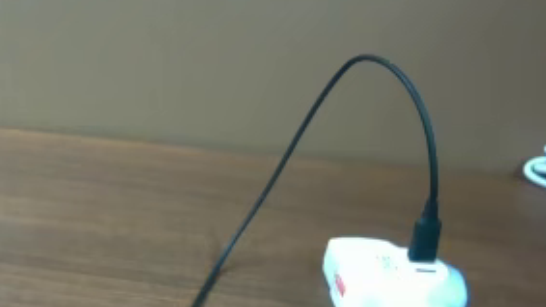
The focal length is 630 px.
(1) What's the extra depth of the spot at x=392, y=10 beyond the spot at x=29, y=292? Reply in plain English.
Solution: by 21.5 centimetres
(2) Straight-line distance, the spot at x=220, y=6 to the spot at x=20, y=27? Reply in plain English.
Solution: Just about 19.4 centimetres.
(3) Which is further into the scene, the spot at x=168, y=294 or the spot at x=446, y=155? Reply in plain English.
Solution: My answer is the spot at x=446, y=155.
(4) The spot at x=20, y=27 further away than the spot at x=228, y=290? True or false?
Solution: True
